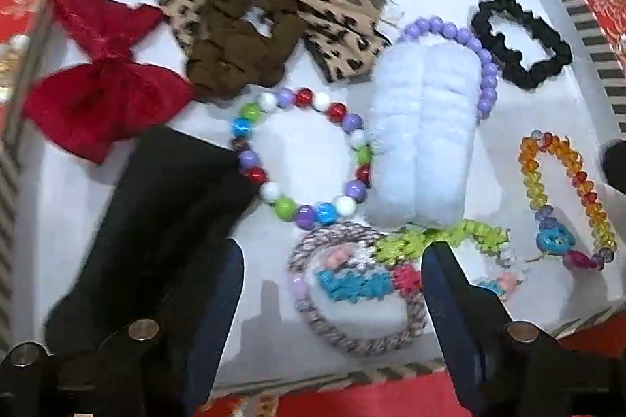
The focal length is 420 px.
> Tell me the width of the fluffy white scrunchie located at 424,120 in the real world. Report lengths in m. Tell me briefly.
The fluffy white scrunchie located at 424,120 is roughly 0.044m across.
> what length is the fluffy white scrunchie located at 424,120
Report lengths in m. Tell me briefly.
Judging from the image, the fluffy white scrunchie located at 424,120 is about 0.078m long.
